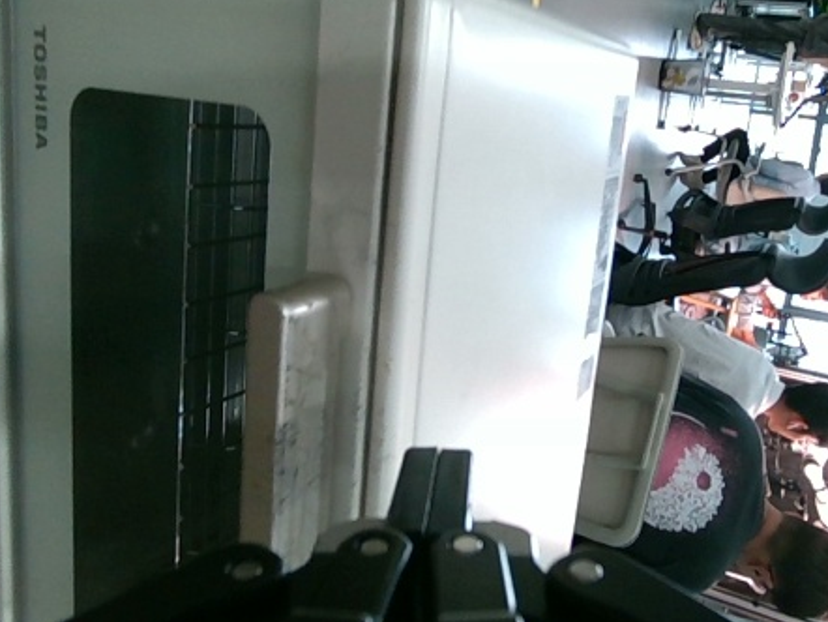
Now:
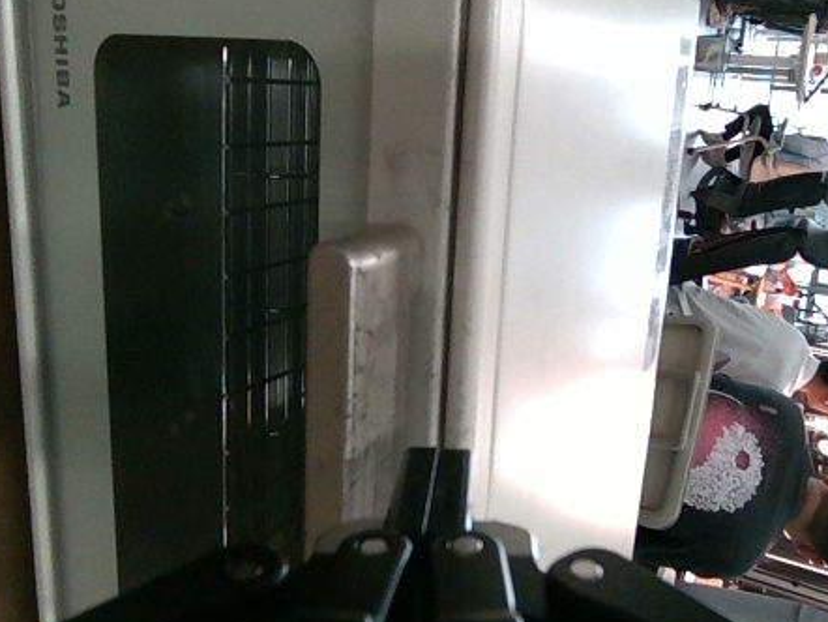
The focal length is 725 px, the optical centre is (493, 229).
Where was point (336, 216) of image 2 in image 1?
[280, 262]
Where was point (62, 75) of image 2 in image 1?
[41, 120]
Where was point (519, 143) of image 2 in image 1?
[441, 206]
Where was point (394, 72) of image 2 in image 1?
[332, 143]
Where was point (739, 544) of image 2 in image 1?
[700, 562]
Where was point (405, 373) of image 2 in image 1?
[334, 405]
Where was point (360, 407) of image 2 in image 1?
[290, 435]
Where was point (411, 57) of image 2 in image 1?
[346, 131]
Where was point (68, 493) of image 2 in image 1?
[30, 502]
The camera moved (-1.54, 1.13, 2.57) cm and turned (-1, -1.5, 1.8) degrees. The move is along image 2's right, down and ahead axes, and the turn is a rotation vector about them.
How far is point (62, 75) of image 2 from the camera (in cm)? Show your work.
Match in image 1: (41, 120)
Lens distortion: small
Corrected for the turn = (41, 120) rotated by (1, 1.5, -1.8) degrees = (62, 123)
Shift in y = 123 - 75 = 48 px
Pixels from centre = 123 - 229 = -106 px
Depth = (focal length × move down - pixels from centre × move ahead) / shift = (725 × 1.13 - (-106) × 2.57) / 48 = (819.25 - (-272.42)) / 48 = 1091.67 / 48 = 22.7 cm
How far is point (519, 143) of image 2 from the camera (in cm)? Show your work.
Match in image 1: (441, 206)
Lens distortion: small
Corrected for the turn = (441, 206) rotated by (1, 1.5, -1.8) degrees = (459, 195)
Shift in x = 459 - 519 = -60 px
Pixels from centre = 459 - 493 = -34 px
Depth = (focal length × move right - pixels from centre × move ahead) / shift = (725 × (-1.54) - (-34) × 2.57) / (-60) = (-1116.5 - (-87.38)) / (-60) = -1029.12 / (-60) = 17.2 cm
